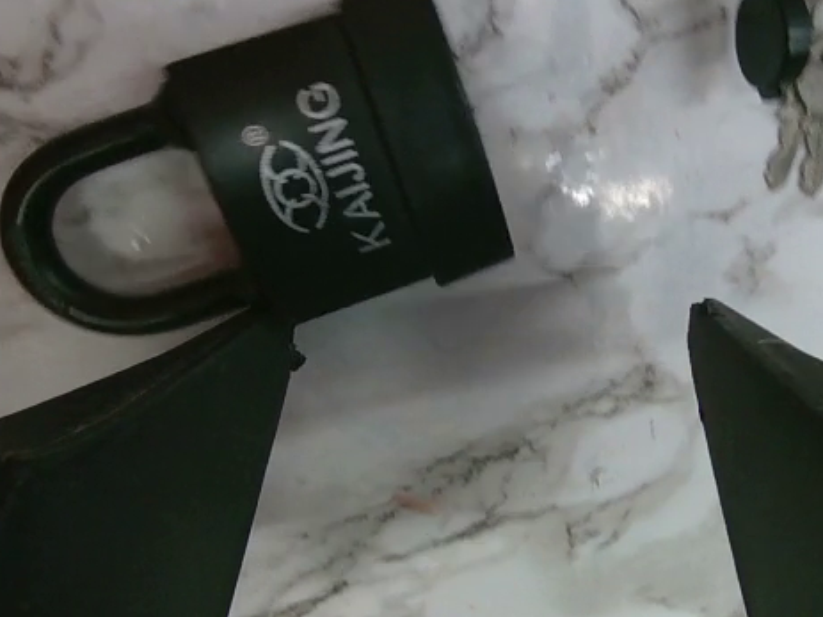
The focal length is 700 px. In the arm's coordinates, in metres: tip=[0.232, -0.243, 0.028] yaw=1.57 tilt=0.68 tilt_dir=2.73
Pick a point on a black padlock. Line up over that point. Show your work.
Black padlock: at (329, 132)
Going straight down, the gripper lands at: (470, 293)
Gap right in the image ≈ -0.031 m
Gap up in the image ≈ 0.043 m
Image right, in the arm's axes = (cos(yaw), sin(yaw)) = (cos(1.57), sin(1.57)) = (0.001, 1.000)
Image up, in the arm's axes = (-sin(yaw), cos(yaw)) = (-1.000, 0.001)
Move = gap right × image right + gap up × image up = -0.031 × (0.001, 1.000) + 0.043 × (-1.000, 0.001) = (-0.043, -0.031) m
New position = tip + move = (0.232, -0.243) + (-0.043, -0.031) = (0.189, -0.274) m
Length of the move = √((-0.043)² + (-0.031)²) = 0.053 m
Already lined up (within 0.02 m)? 0.053 ≥ 0.02, so no
